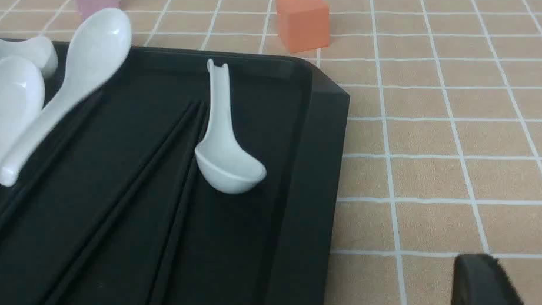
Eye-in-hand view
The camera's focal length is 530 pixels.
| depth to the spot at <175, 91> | 43.9 cm |
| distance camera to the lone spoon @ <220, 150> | 35.5 cm |
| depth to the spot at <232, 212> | 33.3 cm |
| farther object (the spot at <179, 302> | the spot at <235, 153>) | the spot at <235, 153> |
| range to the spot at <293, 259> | 27.1 cm |
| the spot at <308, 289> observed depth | 25.7 cm |
